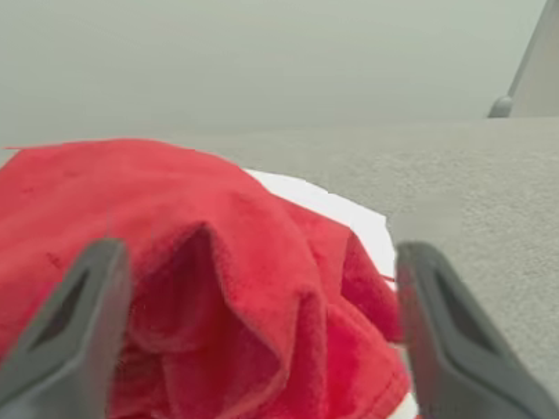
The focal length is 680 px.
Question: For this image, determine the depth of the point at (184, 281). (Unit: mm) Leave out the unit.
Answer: 182

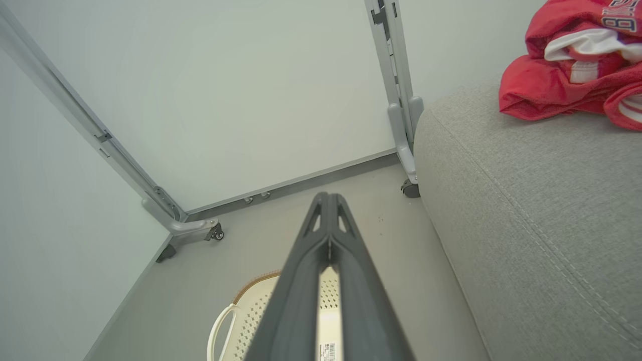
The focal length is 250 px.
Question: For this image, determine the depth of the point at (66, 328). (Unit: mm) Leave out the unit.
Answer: 597

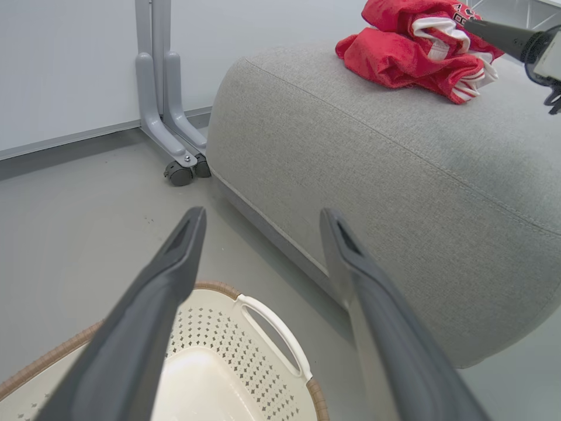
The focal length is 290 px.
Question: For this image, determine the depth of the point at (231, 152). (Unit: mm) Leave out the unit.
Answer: 484

